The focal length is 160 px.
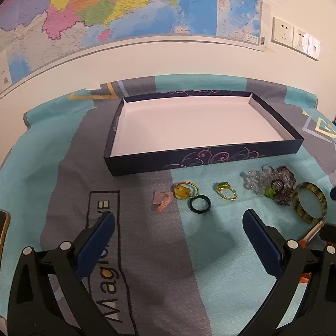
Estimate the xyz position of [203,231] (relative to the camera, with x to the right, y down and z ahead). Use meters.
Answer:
(0.034, 0.061, 0.141)

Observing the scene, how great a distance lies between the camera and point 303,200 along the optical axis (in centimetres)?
14.7

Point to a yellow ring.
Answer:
(182,192)

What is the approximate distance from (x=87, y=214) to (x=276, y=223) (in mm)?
208

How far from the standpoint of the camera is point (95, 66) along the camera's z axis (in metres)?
0.314

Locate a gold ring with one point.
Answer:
(225, 191)

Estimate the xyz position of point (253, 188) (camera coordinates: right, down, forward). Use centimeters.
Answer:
(10.2, 2.4, 17.0)

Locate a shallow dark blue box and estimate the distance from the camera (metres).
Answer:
(203, 161), 0.193 metres

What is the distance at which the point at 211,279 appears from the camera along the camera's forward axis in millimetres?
108

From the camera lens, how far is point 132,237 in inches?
5.52

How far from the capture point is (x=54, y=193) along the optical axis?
0.569ft

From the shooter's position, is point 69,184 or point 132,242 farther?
point 69,184

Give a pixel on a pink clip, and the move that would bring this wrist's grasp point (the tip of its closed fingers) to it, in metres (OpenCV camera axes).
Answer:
[162,202], offset (-0.014, 0.002, 0.035)

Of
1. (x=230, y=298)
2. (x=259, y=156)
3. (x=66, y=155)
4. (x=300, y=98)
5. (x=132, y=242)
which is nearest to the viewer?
(x=230, y=298)

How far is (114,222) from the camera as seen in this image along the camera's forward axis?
10.8cm

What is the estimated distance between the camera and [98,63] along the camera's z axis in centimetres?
31.1

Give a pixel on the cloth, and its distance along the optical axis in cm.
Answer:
(151, 259), 12.5 cm

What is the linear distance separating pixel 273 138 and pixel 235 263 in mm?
222

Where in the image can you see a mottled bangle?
(310, 205)

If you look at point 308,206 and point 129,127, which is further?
point 129,127

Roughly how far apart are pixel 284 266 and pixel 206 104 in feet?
1.053

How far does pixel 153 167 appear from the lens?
19.0cm

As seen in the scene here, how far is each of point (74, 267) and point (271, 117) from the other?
1.181ft
